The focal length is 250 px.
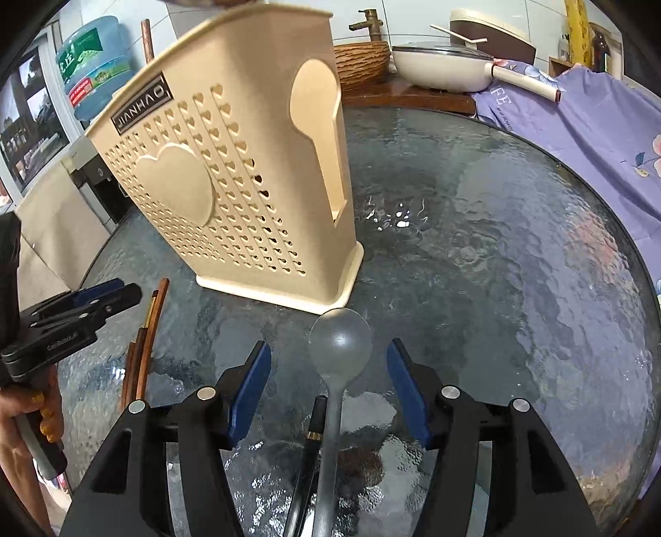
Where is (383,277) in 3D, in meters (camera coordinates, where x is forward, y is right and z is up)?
(0.167, 0.036, 0.001)

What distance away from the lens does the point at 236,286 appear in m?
0.177

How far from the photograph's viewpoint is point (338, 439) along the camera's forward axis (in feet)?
0.353

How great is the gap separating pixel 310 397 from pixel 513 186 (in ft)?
0.898

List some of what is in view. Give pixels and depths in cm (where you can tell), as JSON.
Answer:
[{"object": "cream perforated utensil holder", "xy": [231, 182], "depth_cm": 8.8}, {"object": "black chopstick", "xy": [310, 450], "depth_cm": 10.4}, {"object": "round glass table", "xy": [517, 248]}, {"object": "grey spoon", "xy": [339, 347]}]

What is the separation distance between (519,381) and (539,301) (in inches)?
2.39

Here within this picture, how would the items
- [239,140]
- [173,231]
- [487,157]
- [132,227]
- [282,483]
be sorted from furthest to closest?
[132,227], [487,157], [173,231], [282,483], [239,140]

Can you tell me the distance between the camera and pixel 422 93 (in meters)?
0.466

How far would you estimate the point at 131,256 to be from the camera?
26.4 centimetres

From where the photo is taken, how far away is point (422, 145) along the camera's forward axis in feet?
0.920

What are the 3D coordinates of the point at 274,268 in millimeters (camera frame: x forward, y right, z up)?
(137, -31, 6)

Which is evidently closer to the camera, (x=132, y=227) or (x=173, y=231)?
(x=173, y=231)

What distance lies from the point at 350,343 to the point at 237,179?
9.0 cm

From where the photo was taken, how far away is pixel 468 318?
0.136 meters

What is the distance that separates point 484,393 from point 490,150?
0.304 meters

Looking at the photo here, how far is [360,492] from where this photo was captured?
0.090 metres

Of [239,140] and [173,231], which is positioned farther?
[173,231]

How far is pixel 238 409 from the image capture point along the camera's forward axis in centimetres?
6.9
